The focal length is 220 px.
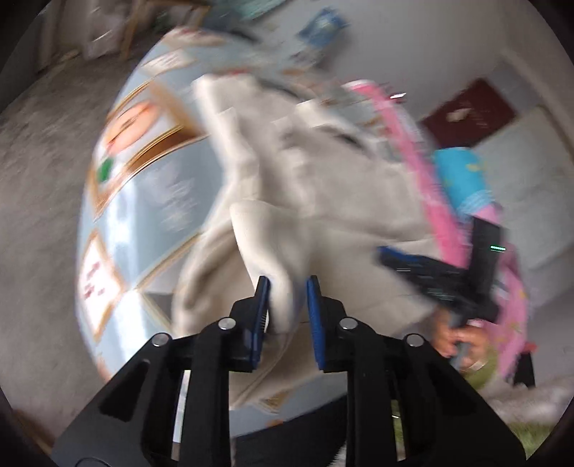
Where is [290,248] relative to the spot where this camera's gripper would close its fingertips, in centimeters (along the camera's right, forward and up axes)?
(0.2, 2.5, 2.1)

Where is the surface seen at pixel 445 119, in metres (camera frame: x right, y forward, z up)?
(2.559, 2.579, 1.775)

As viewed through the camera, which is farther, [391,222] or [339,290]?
[391,222]

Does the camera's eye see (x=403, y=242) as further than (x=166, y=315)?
Yes

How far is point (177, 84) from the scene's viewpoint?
0.206 metres

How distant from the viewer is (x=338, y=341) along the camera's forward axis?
0.241 feet

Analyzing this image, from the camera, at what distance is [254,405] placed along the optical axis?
0.403 ft

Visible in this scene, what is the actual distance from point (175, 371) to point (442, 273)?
0.300 meters

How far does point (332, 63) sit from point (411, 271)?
7.731ft

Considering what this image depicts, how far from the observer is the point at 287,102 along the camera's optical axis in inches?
11.24

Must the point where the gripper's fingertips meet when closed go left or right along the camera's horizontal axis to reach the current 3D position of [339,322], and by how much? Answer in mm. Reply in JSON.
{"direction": "right", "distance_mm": 21}

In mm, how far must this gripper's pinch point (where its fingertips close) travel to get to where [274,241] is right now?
32

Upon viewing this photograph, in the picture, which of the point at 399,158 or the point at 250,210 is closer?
the point at 250,210

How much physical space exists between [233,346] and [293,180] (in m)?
0.171

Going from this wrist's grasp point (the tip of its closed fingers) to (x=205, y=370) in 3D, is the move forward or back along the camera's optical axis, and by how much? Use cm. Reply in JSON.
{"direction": "back", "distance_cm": 7.7}

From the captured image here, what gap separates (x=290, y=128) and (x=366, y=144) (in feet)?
0.607

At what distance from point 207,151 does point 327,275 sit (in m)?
0.163

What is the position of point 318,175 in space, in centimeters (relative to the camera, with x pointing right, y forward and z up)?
(3.5, 24.3, 6.0)

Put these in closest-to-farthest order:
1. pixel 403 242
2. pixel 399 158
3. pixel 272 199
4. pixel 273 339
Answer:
pixel 273 339 < pixel 272 199 < pixel 403 242 < pixel 399 158

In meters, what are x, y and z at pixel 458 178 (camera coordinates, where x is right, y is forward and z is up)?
(0.964, 0.948, 0.286)

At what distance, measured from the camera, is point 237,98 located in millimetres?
217

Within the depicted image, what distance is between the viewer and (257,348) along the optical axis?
7.2 centimetres

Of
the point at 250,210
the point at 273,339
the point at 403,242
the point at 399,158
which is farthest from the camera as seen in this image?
the point at 399,158

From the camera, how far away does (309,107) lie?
0.995ft

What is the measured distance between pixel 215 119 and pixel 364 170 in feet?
0.789

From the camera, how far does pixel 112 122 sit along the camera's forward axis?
174 millimetres

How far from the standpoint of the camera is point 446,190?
100.8cm
